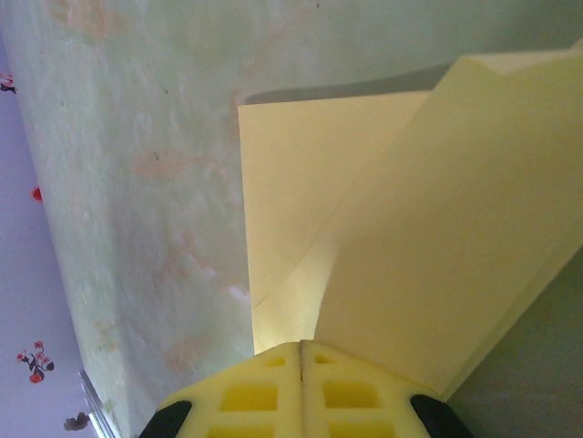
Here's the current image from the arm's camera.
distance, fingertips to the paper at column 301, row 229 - 3.4 centimeters
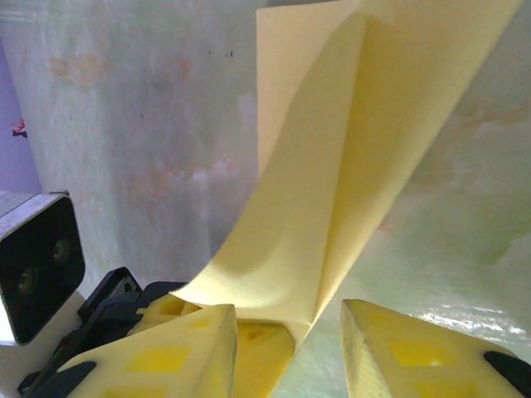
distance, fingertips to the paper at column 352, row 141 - 5.5 centimeters
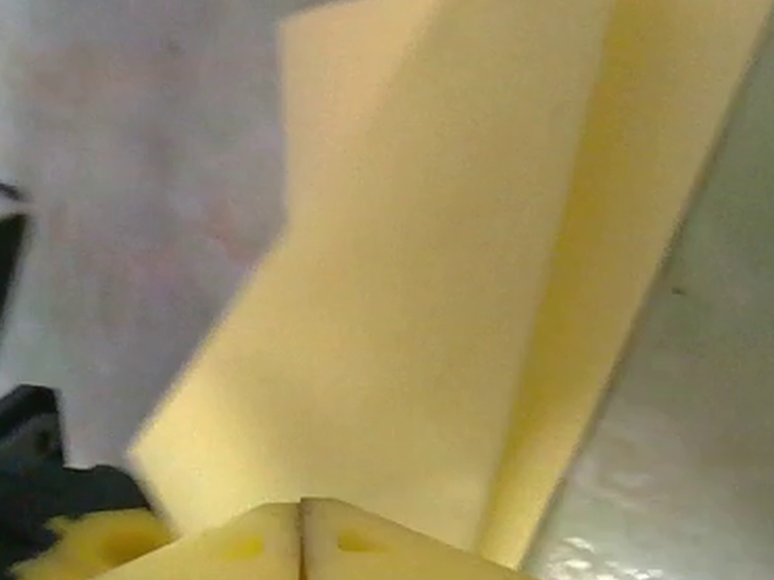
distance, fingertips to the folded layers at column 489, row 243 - 4.7 centimeters
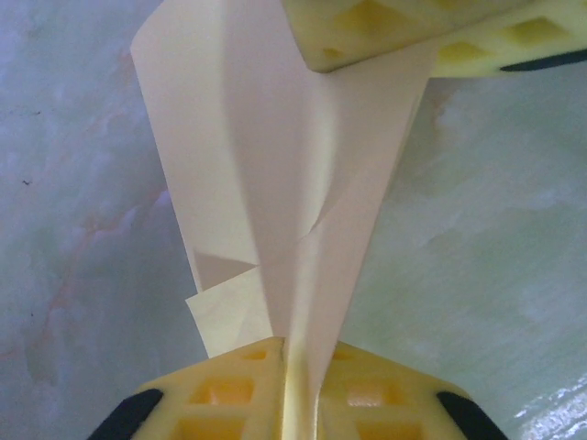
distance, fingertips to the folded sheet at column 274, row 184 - 4.6 centimeters
